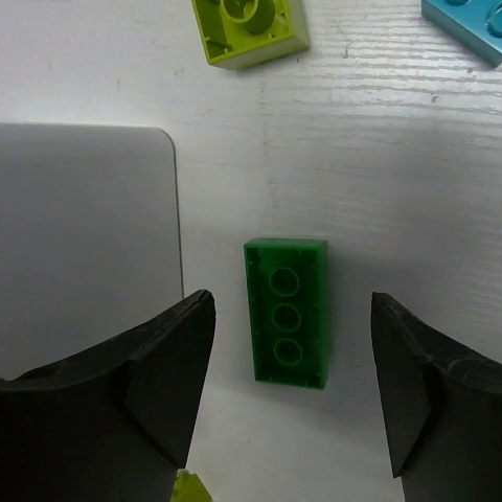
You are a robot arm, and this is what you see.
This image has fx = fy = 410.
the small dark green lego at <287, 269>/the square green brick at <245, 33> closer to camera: the square green brick
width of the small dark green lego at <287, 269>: 3 cm
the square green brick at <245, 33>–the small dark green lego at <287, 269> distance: 8 cm
